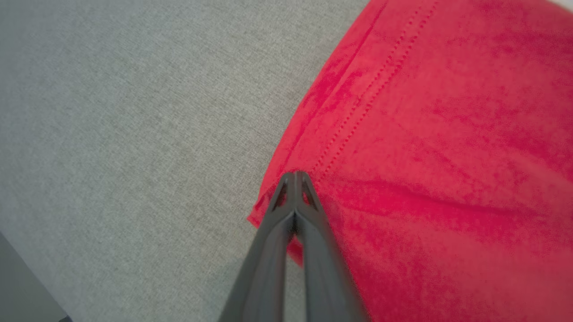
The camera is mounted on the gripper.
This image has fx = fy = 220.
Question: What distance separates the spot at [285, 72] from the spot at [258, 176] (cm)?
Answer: 7.0 cm.

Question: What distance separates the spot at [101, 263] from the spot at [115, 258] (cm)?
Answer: 1.3 cm.

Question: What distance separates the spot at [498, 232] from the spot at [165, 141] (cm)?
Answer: 19.5 cm.

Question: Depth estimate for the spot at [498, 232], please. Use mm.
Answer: 104 mm.

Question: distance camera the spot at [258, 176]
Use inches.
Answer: 5.2 in.

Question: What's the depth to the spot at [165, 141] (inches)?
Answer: 5.8 in.

